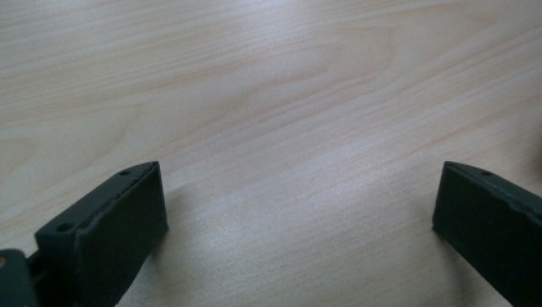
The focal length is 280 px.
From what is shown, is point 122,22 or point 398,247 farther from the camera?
point 122,22

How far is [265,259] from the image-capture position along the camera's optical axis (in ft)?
0.278

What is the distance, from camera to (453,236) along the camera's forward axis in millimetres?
76

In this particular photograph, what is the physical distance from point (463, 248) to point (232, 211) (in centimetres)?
6.7

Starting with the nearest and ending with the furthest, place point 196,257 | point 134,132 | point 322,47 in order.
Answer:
point 196,257, point 134,132, point 322,47

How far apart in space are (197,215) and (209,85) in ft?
0.181

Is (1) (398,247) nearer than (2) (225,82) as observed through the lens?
Yes

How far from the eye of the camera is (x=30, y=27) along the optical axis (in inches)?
5.13

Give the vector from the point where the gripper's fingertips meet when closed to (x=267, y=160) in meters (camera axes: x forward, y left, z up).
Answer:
(-0.012, 0.011, 0.004)

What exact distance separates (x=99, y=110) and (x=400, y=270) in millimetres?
122

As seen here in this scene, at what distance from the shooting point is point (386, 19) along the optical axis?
13.7 cm

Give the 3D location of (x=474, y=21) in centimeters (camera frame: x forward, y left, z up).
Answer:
(13.8, -10.3, 6.6)

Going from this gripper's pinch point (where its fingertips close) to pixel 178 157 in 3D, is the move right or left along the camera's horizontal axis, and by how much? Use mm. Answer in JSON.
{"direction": "left", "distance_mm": 44}

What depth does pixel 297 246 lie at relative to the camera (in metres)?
0.087

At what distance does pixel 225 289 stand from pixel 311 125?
2.52 inches

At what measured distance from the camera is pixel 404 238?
0.289ft

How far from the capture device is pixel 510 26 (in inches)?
5.37

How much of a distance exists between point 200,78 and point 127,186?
0.065m

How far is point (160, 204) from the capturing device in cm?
7.7

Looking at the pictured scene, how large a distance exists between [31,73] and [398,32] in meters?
0.167

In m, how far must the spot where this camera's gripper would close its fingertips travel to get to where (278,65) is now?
0.046

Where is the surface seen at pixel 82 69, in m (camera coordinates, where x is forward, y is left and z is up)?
(0.119, 0.081, 0.036)

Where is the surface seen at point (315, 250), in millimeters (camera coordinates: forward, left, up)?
(86, -14, -30)

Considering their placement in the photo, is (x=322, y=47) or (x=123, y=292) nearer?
(x=123, y=292)

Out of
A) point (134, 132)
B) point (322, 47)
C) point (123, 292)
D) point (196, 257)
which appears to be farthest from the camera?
point (322, 47)

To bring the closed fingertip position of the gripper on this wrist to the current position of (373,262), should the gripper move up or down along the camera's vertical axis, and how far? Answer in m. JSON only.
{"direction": "down", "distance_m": 0.027}

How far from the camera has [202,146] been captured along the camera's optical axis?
4.03 inches
